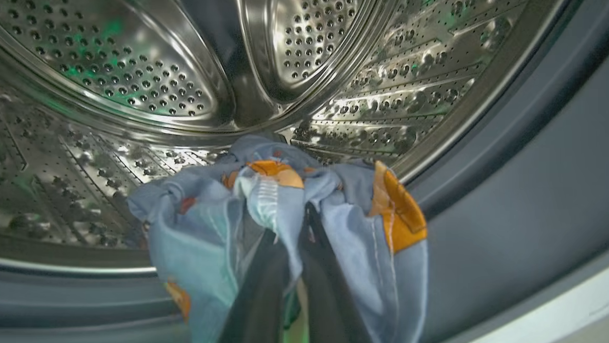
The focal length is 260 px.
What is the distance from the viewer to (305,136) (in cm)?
40.4

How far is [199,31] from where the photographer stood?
323mm

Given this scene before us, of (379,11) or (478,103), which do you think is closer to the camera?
(478,103)

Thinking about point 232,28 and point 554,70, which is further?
point 232,28

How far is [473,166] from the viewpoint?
0.14 m

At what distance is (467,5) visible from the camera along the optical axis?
248mm

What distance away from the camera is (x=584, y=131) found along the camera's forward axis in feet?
0.34

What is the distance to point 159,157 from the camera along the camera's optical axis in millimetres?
366

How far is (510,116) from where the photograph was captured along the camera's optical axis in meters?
0.13

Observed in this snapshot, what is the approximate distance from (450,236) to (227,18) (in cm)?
33.7

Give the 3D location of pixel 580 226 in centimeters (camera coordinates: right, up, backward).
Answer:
(10.3, -2.1, -9.5)

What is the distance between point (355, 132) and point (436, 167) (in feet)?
0.65

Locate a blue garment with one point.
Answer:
[202,232]

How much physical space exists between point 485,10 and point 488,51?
4.0 centimetres

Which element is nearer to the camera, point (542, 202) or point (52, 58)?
point (542, 202)

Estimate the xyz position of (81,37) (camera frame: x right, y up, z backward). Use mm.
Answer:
(-273, 164, -300)

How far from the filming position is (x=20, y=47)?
0.28m

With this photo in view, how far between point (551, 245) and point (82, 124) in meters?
0.47
